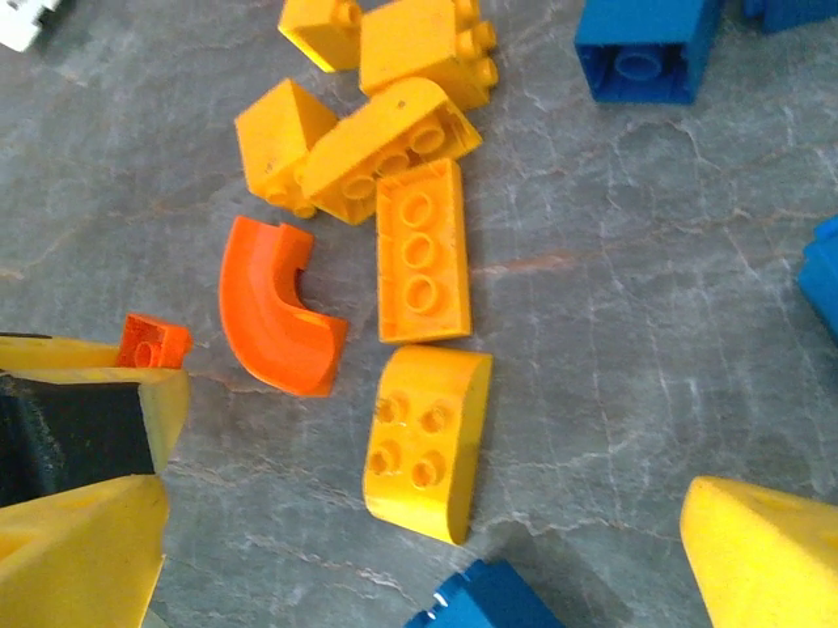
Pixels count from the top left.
[request] Suppose the image is mirrored so that its left and right trade places. Is the orange curved lego seen at x=290, y=346 then on the left or right side?
A) left B) right
[reply] B) right
[request] If a sideways scanning beam hits the blue brick seen at x=642, y=49 after the orange curved lego seen at x=290, y=346, is it travelling toward the left or right?
A) right B) left
[reply] A) right
[request] Splitting the image down the middle, would the right piece hold less or more of the blue brick seen at x=642, y=49 than the left piece?
A) less B) more
[reply] B) more
